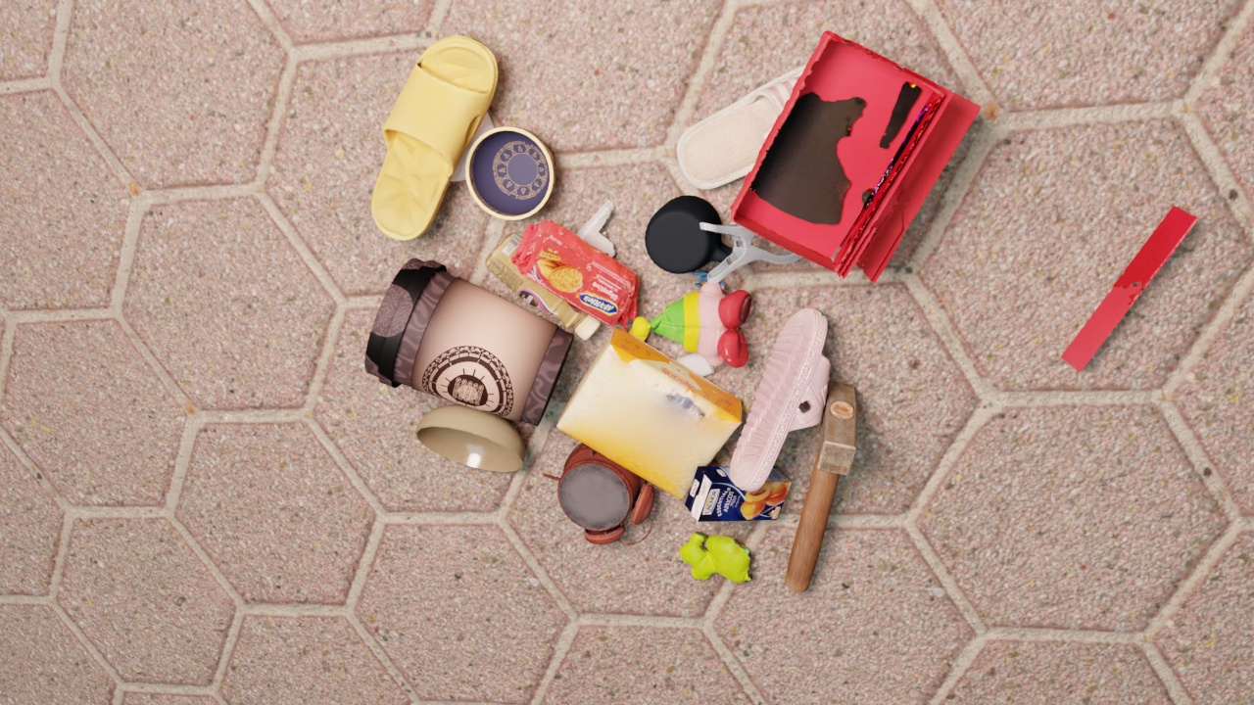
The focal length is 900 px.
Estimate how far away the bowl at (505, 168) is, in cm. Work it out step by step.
Opposite edges: (510, 126), (510, 220)
Actual size across the view ≈ 11.7 cm
Size in the image = 220 − 126 = 94 px
Depth = focal length × actual size / size in the image = 900 × 11.7 / 94 = 112.0 cm
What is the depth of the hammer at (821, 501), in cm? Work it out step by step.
Opposite edges: (850, 385), (801, 593)
Actual size across the view ≈ 27.4 cm
Size in the image = √((850 − 801)² + (593 − 385)²) = 214 px
Depth = focal length × actual size / size in the image = 900 × 27.4 / 214 = 115.2 cm
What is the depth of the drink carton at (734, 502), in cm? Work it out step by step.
Opposite edges: (688, 493), (788, 493)
Actual size across the view ≈ 13.0 cm
Size in the image = 788 − 688 = 100 px
Depth = focal length × actual size / size in the image = 900 × 13.0 / 100 = 117.0 cm
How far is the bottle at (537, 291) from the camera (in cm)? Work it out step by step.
Opposite edges: (496, 245), (586, 341)
Actual size across the view ≈ 17.0 cm
Size in the image = √((586 − 496)² + (341 − 245)²) = 132 px
Depth = focal length × actual size / size in the image = 900 × 17.0 / 132 = 115.9 cm
